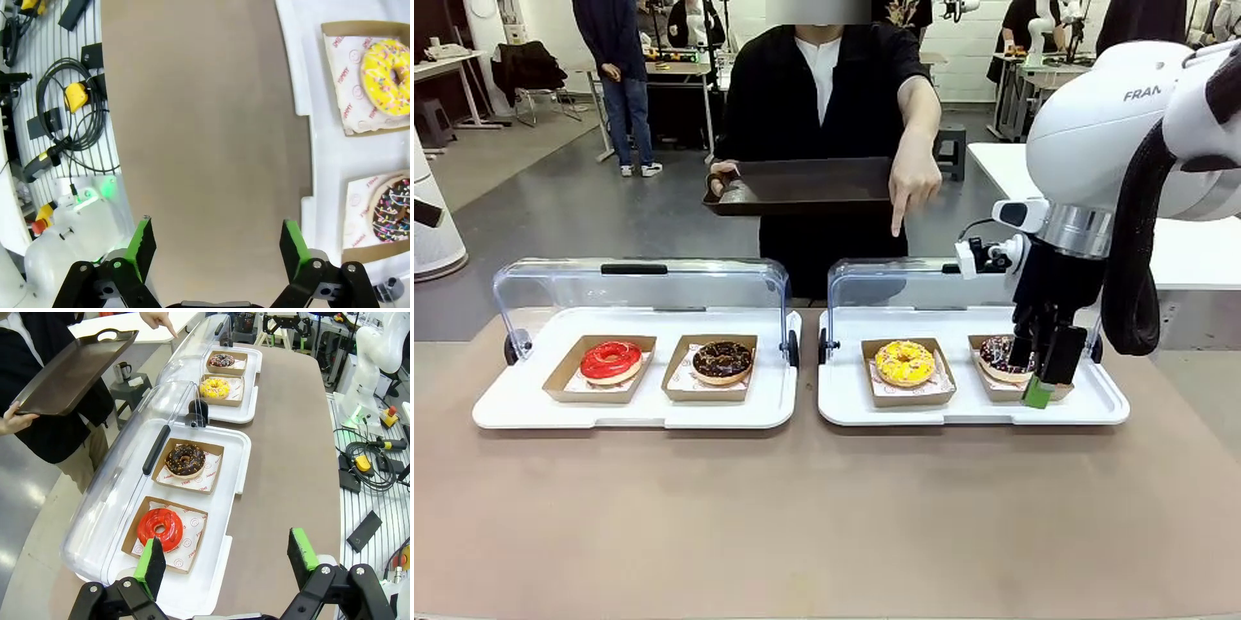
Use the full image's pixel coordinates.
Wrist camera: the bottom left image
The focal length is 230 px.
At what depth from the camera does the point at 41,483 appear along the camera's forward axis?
1.59 m

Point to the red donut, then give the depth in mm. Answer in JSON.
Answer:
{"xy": [160, 528], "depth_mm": 452}

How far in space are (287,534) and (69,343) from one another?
0.83m

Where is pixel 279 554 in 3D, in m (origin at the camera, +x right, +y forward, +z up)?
(0.153, 0.437, -0.176)

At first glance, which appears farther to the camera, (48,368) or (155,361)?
(155,361)

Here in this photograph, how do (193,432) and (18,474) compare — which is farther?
(18,474)

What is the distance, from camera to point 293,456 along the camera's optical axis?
0.58m

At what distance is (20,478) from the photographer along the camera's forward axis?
1.63 m

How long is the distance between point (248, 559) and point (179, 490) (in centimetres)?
21.2

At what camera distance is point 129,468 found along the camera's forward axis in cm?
36.5

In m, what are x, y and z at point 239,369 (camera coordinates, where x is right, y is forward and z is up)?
(0.130, 0.801, 0.372)

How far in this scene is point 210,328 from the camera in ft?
2.06

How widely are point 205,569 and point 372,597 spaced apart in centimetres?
39.0

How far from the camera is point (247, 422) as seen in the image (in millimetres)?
646

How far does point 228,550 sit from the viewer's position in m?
0.42

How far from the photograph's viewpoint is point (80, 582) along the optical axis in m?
0.40

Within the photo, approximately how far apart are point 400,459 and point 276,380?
62.8 centimetres
